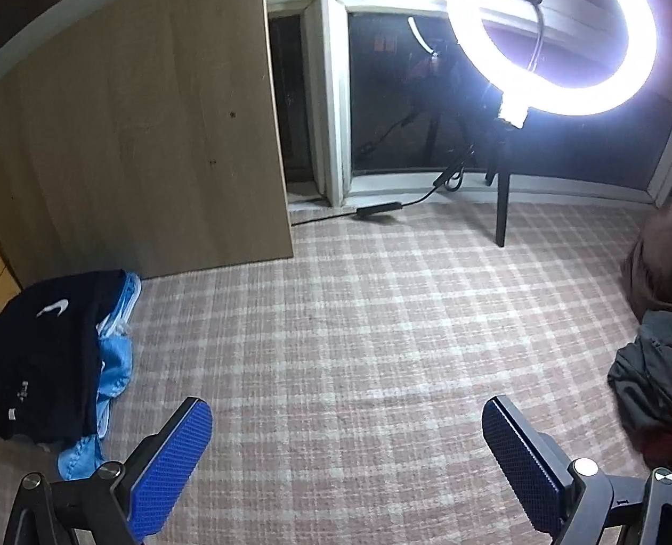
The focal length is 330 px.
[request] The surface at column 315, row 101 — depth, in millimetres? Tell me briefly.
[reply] 410 millimetres from the camera.
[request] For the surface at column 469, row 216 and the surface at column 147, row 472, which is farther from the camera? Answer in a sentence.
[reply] The surface at column 469, row 216 is further away.
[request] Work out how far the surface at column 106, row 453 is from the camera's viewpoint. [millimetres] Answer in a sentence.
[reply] The surface at column 106, row 453 sits about 263 millimetres away.
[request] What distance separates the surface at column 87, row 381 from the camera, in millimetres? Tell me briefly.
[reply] Approximately 262 millimetres.
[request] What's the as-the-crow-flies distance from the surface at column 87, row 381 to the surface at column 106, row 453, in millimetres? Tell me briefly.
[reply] 86 millimetres or so.
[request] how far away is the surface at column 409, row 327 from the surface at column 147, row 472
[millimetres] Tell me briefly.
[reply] Straight line: 328 millimetres.
